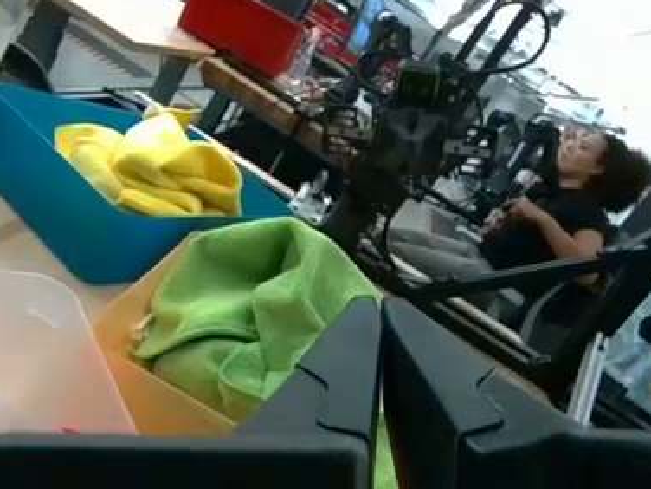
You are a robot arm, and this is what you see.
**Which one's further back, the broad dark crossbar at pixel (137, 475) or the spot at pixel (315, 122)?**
The spot at pixel (315, 122).

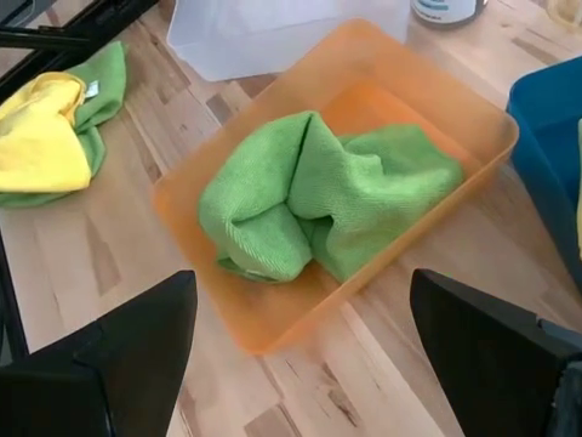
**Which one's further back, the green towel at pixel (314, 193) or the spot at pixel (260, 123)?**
The spot at pixel (260, 123).

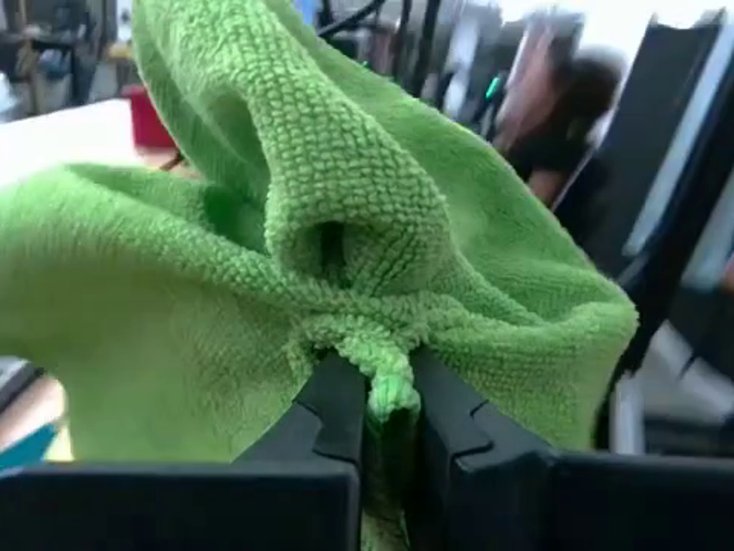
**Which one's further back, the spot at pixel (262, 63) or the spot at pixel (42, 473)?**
The spot at pixel (262, 63).

